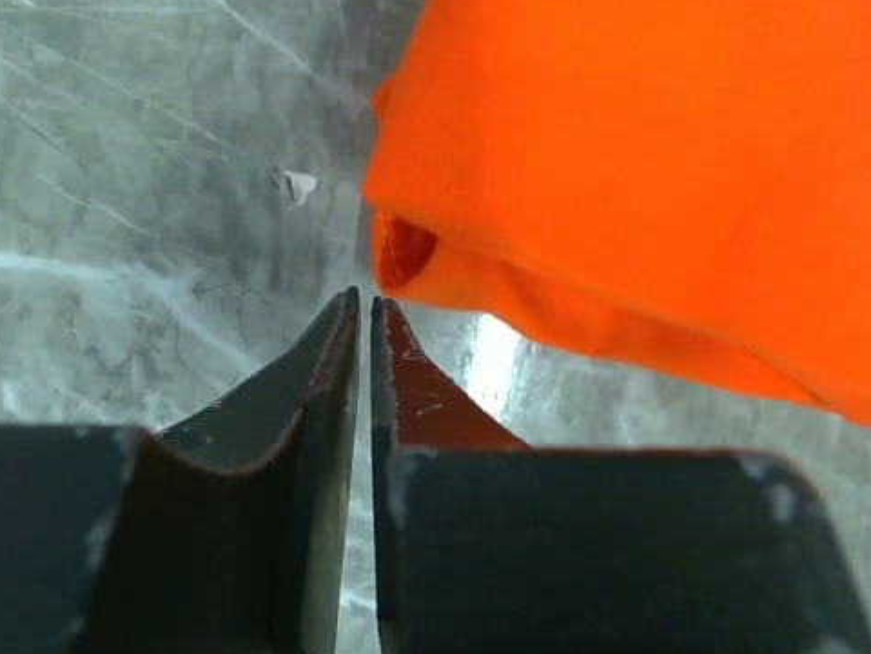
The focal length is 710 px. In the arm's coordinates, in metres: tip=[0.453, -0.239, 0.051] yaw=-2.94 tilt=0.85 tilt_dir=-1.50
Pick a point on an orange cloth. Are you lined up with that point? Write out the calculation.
Orange cloth: at (679, 102)
Where the gripper would land, going straight down: (350, 291)
Error right in the picture: about 0.078 m
Error up in the picture: about 0.048 m
Picture right, in the arm's axes = (cos(yaw), sin(yaw)) = (cos(-2.94), sin(-2.94)) = (-0.980, -0.200)
Picture up, in the arm's axes = (-sin(yaw), cos(yaw)) = (0.200, -0.980)
Move = error right * picture right + error up * picture up = 0.078 * (-0.980, -0.200) + 0.048 * (0.200, -0.980) = (-0.067, -0.063) m
Target = tip + move = (0.453, -0.239) + (-0.067, -0.063) = (0.386, -0.302) m
Distance to move = sqrt((-0.067)^2 + (-0.063)^2) = 0.092 m
Lined up (within 0.02 m)? 0.092 >= 0.02, so no
